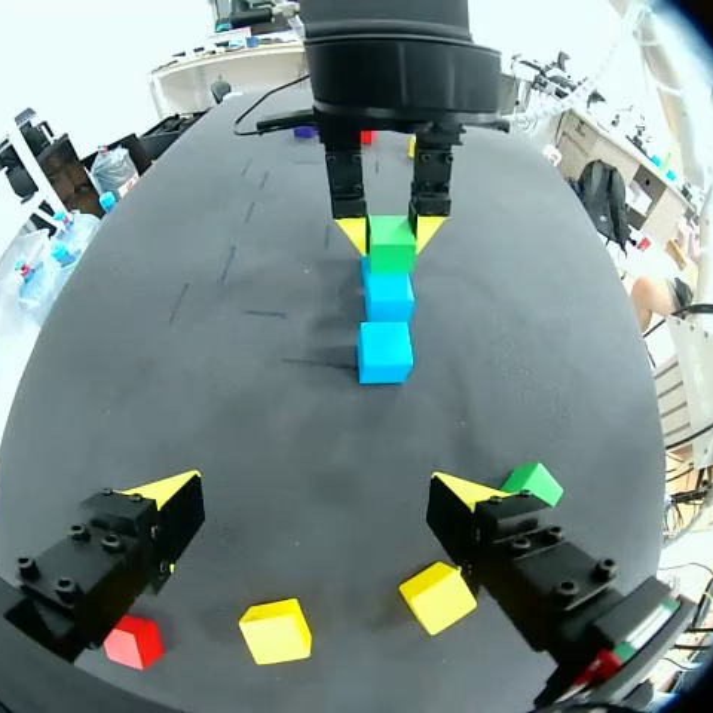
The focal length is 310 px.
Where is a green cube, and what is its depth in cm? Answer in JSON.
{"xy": [391, 233], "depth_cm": 18.8}
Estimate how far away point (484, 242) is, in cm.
26.2
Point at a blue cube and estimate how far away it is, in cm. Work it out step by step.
Pixel: (383, 342)
Endpoints: (358, 352), (412, 352)
Apparent size = 412 - 358 = 54 px
True size ≈ 3.3 cm
Distance = focal length * true size / apparent size = 310 * 3.3 / 54 = 18.9 cm
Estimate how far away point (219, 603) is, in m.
0.146
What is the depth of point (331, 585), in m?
0.152
